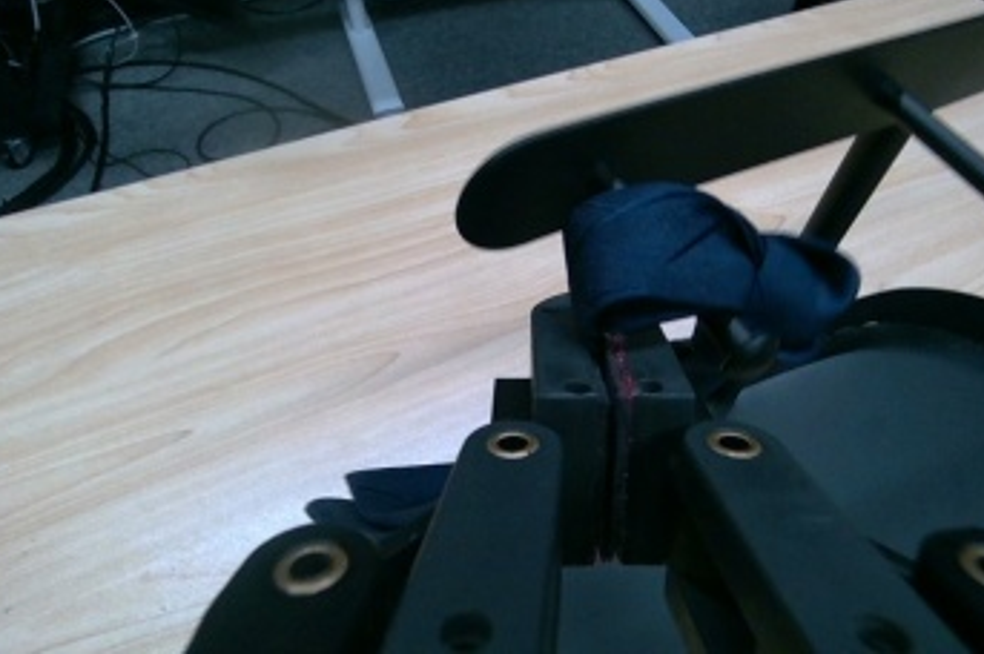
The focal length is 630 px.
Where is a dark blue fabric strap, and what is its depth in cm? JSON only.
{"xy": [669, 259], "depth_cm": 8.3}
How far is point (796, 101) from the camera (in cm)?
11.3
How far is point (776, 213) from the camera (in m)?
0.36
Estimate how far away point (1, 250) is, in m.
0.34
